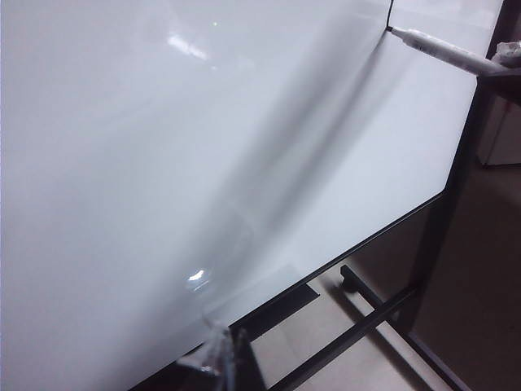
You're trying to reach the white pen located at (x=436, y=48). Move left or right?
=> Should be right.
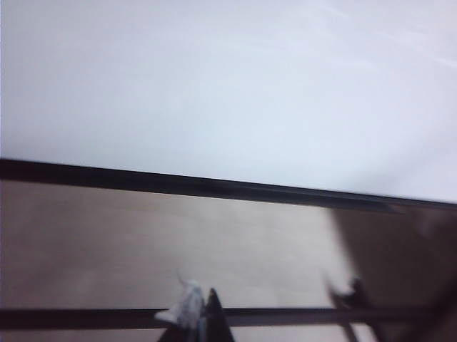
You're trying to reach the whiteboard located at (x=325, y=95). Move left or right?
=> Should be right.
